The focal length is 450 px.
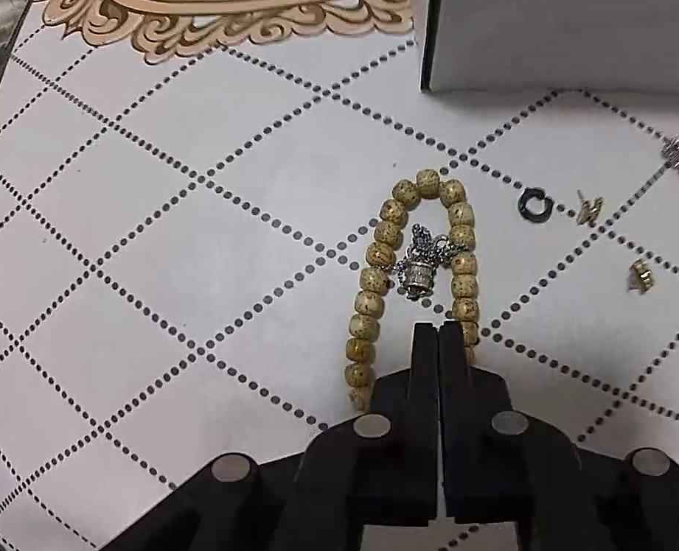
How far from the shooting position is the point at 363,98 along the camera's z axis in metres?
0.18

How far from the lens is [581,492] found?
0.06 metres

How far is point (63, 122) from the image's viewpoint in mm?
193

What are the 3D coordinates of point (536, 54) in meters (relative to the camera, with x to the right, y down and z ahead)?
(0.072, -0.083, 0.144)

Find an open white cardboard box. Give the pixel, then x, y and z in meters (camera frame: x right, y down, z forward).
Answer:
(576, 40), at (0.084, -0.085, 0.132)

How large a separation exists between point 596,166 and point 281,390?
0.15 meters

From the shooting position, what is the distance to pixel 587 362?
0.491 ft

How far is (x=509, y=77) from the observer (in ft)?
0.53

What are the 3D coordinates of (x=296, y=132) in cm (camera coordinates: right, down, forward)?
(-1.9, -5.7, 17.6)

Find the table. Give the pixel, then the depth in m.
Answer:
(134, 232), 0.178 m

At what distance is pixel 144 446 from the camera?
164mm

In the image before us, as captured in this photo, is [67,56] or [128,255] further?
[67,56]

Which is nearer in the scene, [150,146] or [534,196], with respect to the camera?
[534,196]

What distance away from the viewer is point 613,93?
0.16 m

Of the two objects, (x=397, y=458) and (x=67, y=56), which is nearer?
(x=397, y=458)

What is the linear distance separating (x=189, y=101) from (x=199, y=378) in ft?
0.38

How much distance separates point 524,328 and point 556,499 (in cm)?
10.3

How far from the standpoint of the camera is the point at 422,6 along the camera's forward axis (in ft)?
0.45

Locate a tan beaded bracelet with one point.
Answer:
(386, 248)

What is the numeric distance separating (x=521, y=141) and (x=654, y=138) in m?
0.07
